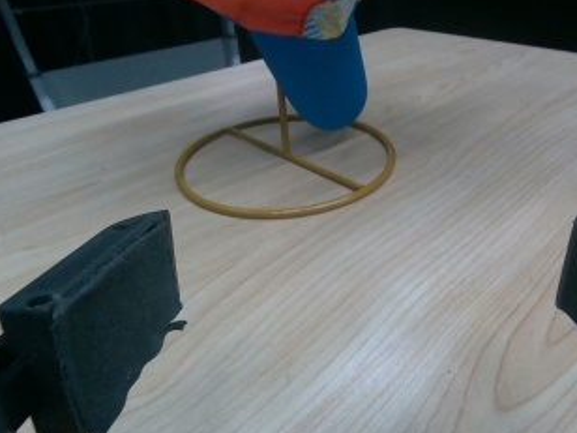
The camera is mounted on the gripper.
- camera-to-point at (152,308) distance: 8.4 centimeters.
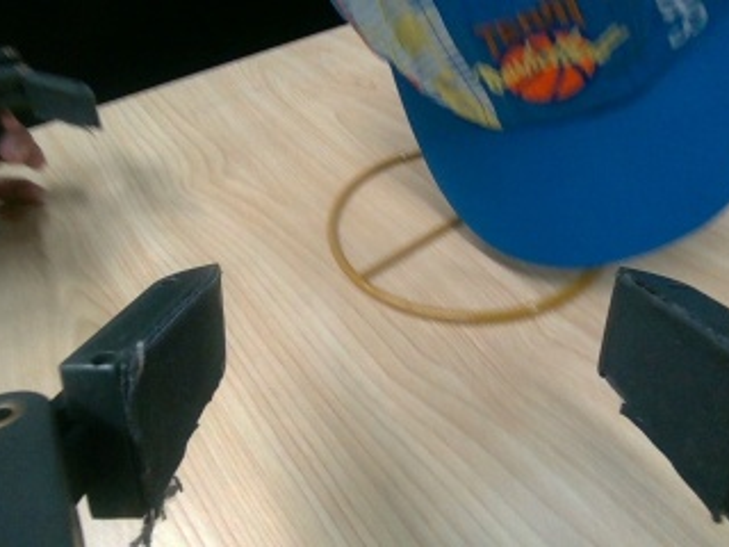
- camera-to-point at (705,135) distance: 19.1 centimeters.
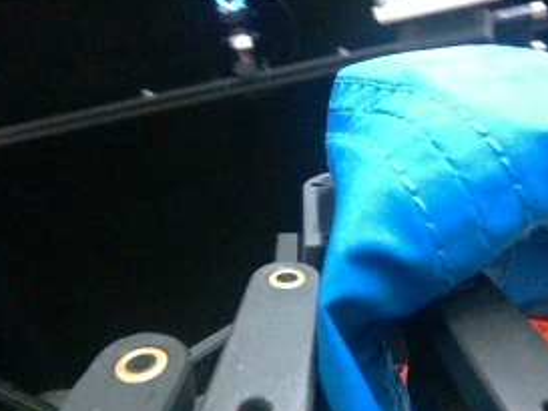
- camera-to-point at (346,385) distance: 6.4 centimeters.
